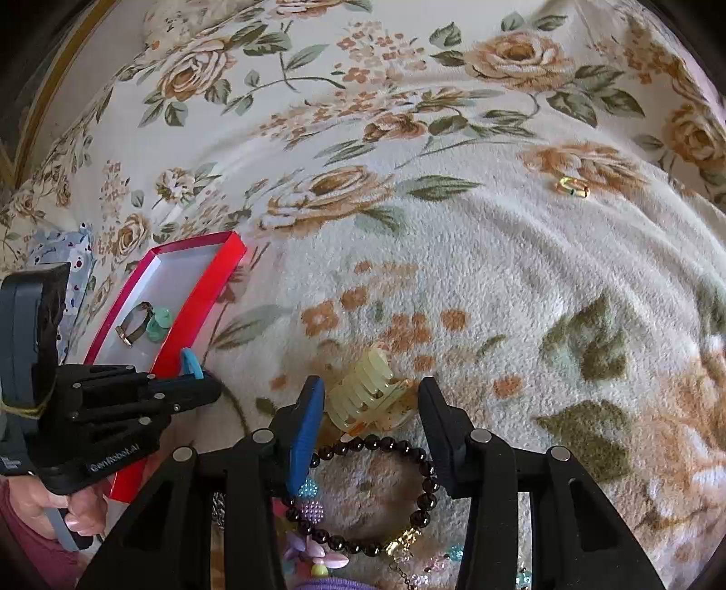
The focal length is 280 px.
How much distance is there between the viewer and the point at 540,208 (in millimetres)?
168

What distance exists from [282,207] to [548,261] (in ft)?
0.851

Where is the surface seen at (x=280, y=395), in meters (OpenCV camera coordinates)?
(-0.053, 0.050, 0.157)

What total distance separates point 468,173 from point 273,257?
189mm

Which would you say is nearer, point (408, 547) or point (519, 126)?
point (408, 547)

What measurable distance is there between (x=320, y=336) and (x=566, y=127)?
0.387 meters

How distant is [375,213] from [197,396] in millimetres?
188

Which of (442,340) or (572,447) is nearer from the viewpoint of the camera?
(572,447)

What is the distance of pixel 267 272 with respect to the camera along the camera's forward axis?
0.746ft

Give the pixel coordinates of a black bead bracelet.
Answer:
(377, 442)

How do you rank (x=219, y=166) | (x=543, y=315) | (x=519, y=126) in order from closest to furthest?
(x=543, y=315)
(x=519, y=126)
(x=219, y=166)

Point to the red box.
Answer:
(199, 309)

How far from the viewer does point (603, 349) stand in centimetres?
10.5

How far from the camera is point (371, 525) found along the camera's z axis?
98 millimetres

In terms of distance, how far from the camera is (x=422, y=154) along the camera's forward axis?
259 millimetres

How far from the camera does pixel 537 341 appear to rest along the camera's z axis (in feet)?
0.401

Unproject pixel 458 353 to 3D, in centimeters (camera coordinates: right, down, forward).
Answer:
(4.5, 2.1, 13.5)

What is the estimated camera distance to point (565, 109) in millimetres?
253

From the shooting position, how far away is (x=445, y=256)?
0.559 feet

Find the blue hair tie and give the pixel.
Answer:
(191,360)
